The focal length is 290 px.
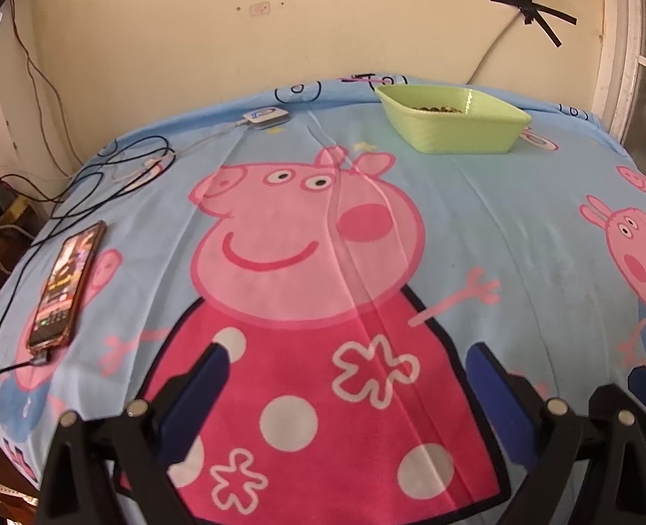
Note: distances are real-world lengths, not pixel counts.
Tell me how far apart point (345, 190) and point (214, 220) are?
0.121 metres

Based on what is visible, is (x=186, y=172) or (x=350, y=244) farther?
(x=186, y=172)

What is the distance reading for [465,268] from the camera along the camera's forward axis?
0.574 ft

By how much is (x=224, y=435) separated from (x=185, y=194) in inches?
10.13

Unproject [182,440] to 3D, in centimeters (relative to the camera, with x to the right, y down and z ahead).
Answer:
(-4.4, 5.4, 6.9)

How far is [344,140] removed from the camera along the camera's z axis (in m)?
0.336

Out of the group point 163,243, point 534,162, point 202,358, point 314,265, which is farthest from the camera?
point 534,162

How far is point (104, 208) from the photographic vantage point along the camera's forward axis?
31.7 cm

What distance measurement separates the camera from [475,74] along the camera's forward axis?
1.382 ft

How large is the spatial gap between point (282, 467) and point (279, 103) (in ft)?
1.671

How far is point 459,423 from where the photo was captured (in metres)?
0.112

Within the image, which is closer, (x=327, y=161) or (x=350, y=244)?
(x=350, y=244)

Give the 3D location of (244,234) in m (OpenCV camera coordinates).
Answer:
(-0.064, -0.023, 0.227)

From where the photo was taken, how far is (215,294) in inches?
7.35

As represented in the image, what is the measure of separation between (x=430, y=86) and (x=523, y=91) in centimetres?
28.0

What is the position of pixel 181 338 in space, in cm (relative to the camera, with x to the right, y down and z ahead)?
(-9.1, 4.8, 16.5)

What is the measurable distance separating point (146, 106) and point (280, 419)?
627 millimetres

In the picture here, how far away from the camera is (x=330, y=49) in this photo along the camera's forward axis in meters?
0.413

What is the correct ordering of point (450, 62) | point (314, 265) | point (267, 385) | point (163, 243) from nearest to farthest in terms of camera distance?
point (267, 385)
point (314, 265)
point (163, 243)
point (450, 62)

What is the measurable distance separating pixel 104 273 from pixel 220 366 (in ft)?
0.678

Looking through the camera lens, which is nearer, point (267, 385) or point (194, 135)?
point (267, 385)

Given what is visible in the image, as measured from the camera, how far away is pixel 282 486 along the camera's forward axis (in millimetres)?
104

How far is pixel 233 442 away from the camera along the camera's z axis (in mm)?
121
